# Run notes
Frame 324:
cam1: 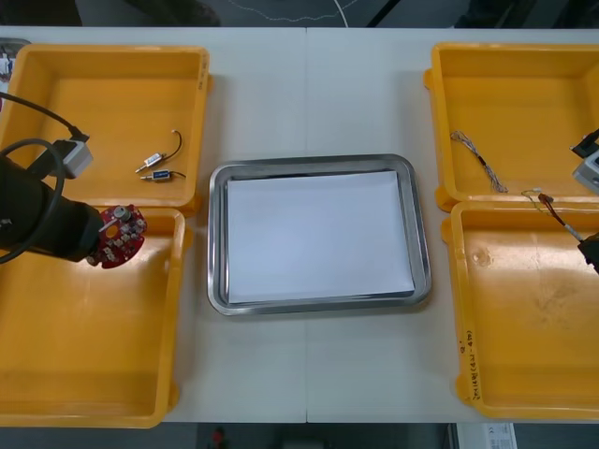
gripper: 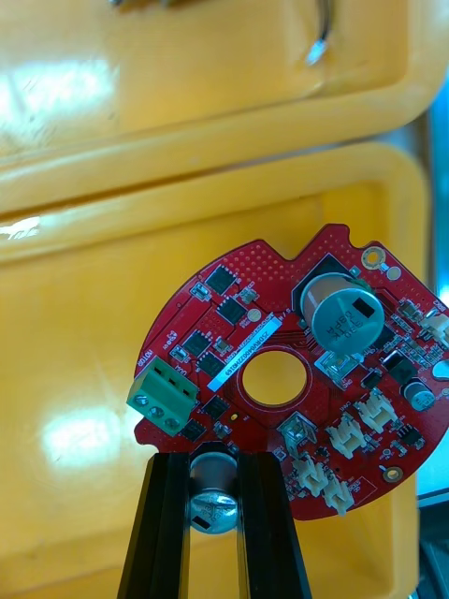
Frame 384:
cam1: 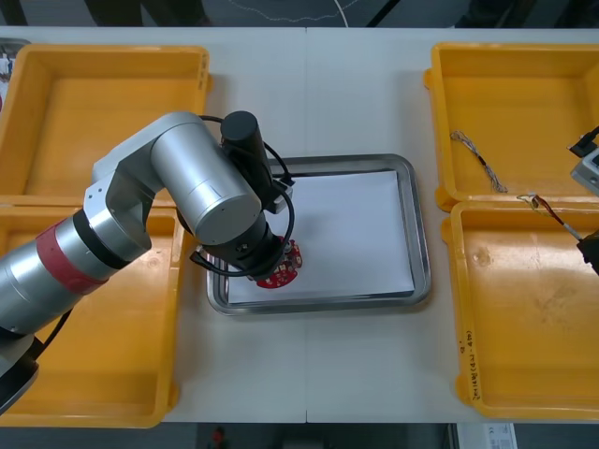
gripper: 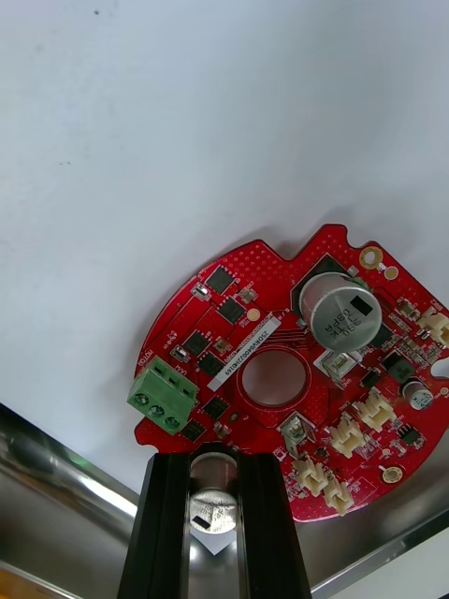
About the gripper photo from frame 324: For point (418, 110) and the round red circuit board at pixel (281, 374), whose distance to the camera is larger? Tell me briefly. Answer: The round red circuit board at pixel (281, 374) is further.
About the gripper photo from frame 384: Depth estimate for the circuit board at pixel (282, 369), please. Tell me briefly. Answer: Roughly 118 mm.
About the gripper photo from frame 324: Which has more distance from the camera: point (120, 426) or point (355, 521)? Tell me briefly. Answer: I think point (355, 521).
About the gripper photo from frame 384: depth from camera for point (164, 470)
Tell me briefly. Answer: 102 mm.
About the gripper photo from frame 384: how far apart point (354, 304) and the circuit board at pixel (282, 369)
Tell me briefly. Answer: Best guess: 33 mm.
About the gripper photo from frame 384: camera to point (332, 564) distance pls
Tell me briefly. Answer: Roughly 137 mm.
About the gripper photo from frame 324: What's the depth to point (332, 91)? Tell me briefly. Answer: Close to 185 mm.
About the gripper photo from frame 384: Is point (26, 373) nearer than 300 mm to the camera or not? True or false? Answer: true
